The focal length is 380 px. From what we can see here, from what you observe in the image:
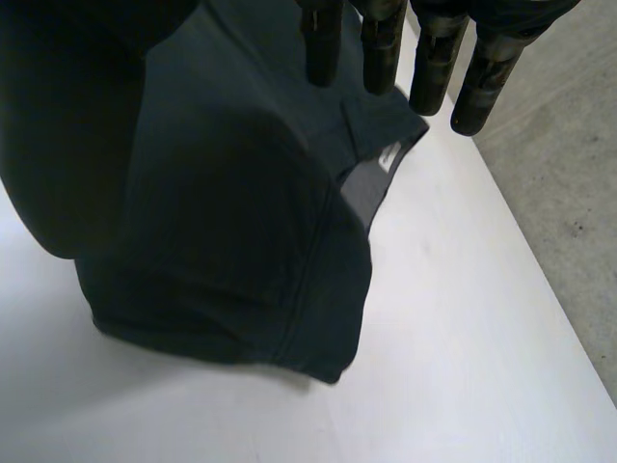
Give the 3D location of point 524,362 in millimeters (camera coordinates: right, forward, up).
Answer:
(244, 418, -149)

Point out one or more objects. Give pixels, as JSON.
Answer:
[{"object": "shorts", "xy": [242, 213]}]

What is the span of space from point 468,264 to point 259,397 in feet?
1.050

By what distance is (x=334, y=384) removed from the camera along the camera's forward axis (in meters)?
0.230

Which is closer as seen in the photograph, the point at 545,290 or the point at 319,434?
the point at 319,434

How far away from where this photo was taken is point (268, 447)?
19.0 centimetres

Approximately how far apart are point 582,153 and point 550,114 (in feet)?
0.267

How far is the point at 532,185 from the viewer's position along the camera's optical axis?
0.628 meters

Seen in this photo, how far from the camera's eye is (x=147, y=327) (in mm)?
179

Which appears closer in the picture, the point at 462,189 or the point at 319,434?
the point at 319,434

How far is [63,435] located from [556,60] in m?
0.757

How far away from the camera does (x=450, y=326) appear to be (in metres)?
0.351

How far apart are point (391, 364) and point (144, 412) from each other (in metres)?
0.175

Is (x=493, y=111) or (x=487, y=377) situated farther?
(x=493, y=111)

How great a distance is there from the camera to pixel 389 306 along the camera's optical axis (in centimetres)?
30.5

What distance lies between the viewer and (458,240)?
1.468 ft

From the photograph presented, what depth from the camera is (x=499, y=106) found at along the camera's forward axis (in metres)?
0.663

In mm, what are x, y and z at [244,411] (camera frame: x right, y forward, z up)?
(-31, 191, -92)
